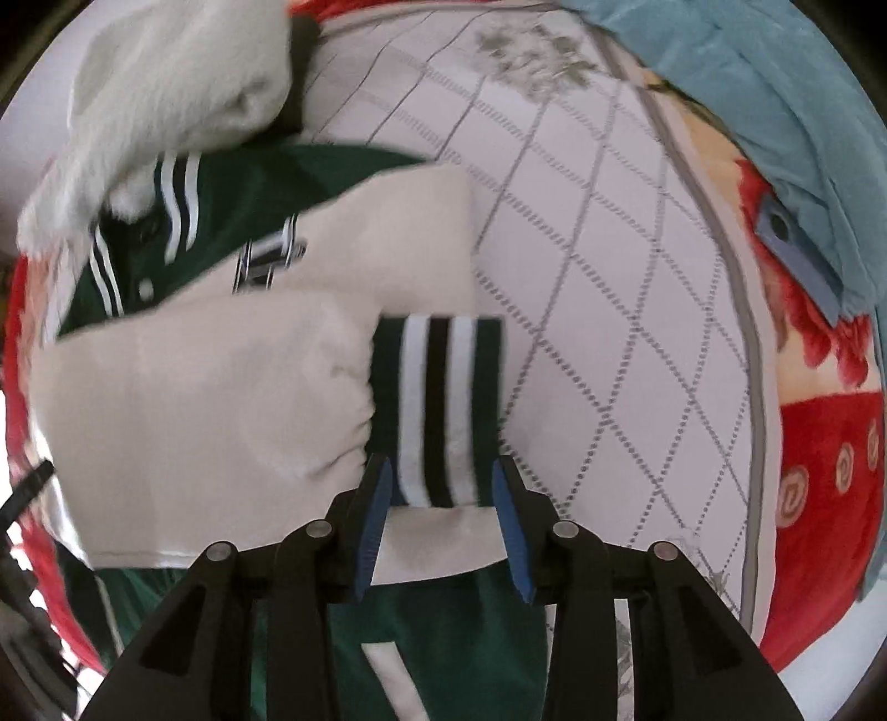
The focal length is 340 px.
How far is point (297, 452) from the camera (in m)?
0.123
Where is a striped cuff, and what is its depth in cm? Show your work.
Position in the image: (436, 369)
Opposite edges: (429, 506), (436, 317)
Span in pixels = √((436 − 429)² + (506 − 317)²) = 189 px
Physical span ≈ 7.9 cm
Distance from the camera = focal length × physical span ÷ span in pixels = 340 × 7.9 ÷ 189 = 14.2 cm
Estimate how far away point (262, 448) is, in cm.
12.0
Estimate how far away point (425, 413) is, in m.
0.135
